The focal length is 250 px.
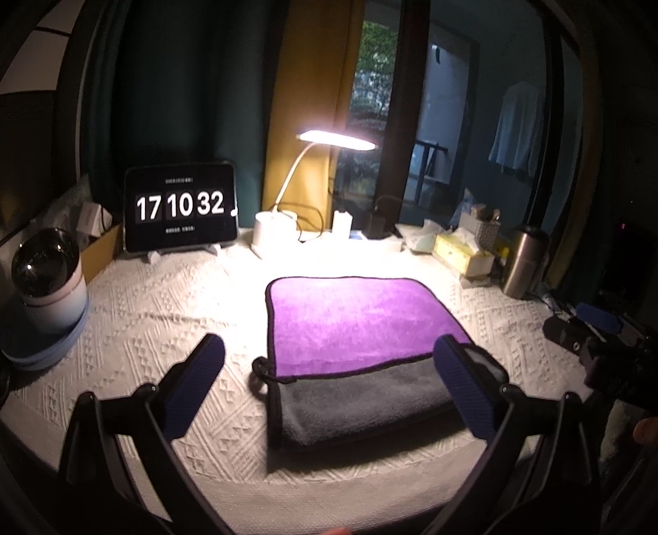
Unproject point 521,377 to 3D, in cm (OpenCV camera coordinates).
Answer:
(29.3, 16.8, 26.9)

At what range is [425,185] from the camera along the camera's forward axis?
233.5 centimetres

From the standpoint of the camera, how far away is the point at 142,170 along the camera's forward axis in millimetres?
396

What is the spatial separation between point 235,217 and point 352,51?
441mm

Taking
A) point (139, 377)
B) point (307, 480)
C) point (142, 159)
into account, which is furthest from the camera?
point (142, 159)

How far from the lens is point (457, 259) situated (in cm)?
50.8

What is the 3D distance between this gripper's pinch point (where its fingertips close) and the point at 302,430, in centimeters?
12.6

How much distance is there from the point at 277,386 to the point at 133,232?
41.9 cm

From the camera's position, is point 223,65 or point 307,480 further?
point 223,65

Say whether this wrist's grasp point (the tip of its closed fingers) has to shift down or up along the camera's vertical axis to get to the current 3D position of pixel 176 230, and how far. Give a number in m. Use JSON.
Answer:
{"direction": "up", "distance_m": 0.106}

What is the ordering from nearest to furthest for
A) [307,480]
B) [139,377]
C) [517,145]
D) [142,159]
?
[307,480] < [139,377] < [142,159] < [517,145]

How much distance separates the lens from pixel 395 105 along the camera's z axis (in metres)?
0.61

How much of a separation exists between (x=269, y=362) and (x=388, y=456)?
0.549 ft

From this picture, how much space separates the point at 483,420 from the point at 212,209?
543mm

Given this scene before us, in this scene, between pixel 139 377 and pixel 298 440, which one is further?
pixel 139 377

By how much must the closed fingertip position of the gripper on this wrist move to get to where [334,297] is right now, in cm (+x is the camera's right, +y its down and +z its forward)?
(1.2, 1.7, 27.9)

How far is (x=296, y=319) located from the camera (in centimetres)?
34.8

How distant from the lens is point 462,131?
191.2 centimetres

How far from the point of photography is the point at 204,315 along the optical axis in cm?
32.3

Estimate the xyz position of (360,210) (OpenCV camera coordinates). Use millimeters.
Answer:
(84, -138, 618)

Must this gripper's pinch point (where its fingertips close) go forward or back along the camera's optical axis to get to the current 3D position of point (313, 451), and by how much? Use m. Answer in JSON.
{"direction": "forward", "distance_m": 0.055}

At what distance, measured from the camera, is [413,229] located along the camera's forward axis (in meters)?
0.66

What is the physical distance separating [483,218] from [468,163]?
1879 millimetres

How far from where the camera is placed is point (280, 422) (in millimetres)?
186

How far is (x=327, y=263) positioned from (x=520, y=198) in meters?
1.91

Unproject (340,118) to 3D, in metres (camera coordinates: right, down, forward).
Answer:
(0.030, -0.321, 0.483)

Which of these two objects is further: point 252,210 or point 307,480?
point 252,210
